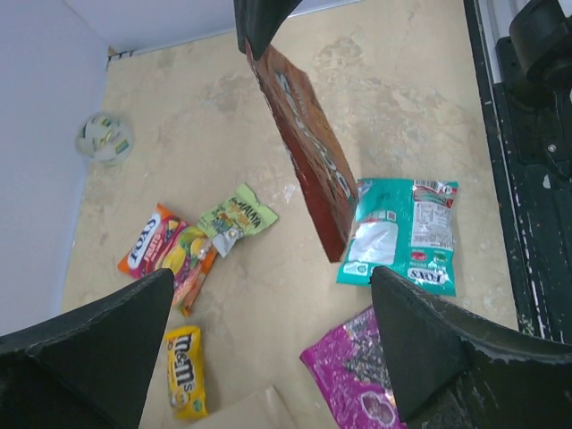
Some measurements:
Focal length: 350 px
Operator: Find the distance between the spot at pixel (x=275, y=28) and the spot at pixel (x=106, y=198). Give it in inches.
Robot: Roughly 21.5in in a straight line.
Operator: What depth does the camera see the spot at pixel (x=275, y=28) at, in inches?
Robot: Roughly 8.6in from the viewpoint.
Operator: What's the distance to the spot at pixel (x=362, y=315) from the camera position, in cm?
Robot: Its depth is about 40.4cm.
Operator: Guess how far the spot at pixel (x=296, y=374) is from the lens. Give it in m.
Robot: Depth: 0.459m.
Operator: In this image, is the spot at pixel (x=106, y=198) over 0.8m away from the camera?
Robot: No.
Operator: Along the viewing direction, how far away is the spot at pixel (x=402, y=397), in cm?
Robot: Close to 11.2cm.
